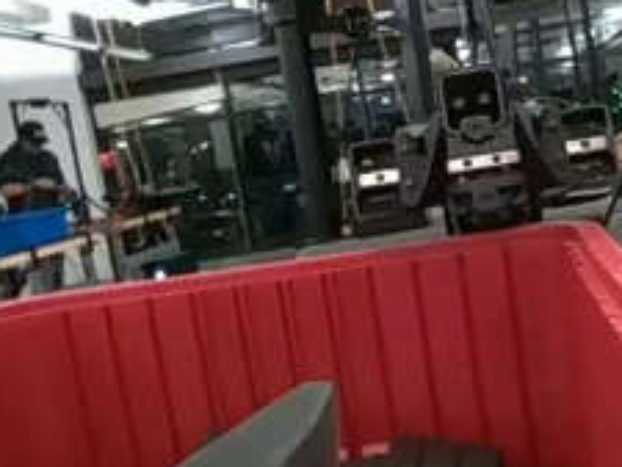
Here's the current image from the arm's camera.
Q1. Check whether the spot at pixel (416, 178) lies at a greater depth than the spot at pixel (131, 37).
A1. No.

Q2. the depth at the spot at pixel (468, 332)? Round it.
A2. From the viewpoint of this photo, the spot at pixel (468, 332) is 61 centimetres away.

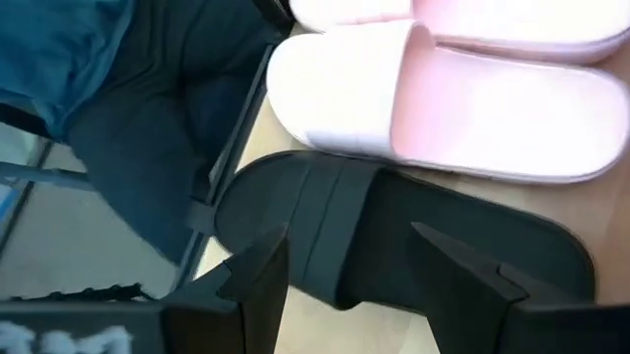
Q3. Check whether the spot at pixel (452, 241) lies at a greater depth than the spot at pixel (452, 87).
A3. No.

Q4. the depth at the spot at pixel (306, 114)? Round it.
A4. From the viewpoint of this photo, the spot at pixel (306, 114) is 25 centimetres away.

